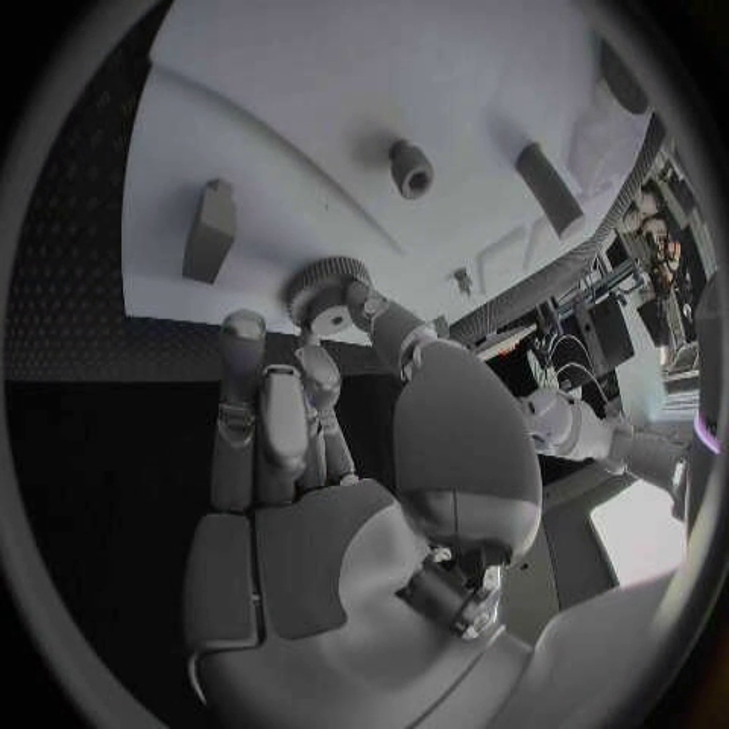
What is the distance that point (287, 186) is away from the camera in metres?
0.069

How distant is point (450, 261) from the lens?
159mm

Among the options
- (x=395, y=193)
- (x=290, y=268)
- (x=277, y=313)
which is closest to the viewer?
(x=395, y=193)

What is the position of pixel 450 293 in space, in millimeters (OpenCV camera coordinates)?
(107, -66, 220)

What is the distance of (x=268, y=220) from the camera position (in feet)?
0.259

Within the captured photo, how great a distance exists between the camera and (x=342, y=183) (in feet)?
0.216

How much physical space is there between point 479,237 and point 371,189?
0.115 meters

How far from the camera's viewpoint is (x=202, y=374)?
0.597 ft

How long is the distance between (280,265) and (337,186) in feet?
0.160

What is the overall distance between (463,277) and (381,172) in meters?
0.141

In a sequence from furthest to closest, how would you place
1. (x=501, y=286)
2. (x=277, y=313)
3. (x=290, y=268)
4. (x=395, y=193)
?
(x=501, y=286), (x=277, y=313), (x=290, y=268), (x=395, y=193)

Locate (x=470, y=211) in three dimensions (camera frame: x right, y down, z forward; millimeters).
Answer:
(67, -74, 100)

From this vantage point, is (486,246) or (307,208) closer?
(307,208)

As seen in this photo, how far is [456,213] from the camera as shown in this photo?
99mm

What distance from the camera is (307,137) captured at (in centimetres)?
4.7

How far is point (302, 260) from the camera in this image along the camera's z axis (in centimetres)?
10.9

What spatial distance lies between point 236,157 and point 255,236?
0.035m

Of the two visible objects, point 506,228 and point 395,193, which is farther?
point 506,228

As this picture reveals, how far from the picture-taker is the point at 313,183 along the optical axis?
7.1 cm

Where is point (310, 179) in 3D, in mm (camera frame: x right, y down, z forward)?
(-20, -61, 70)

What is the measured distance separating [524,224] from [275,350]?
256 mm

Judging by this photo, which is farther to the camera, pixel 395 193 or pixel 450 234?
pixel 450 234

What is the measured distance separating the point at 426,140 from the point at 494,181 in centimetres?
5.4
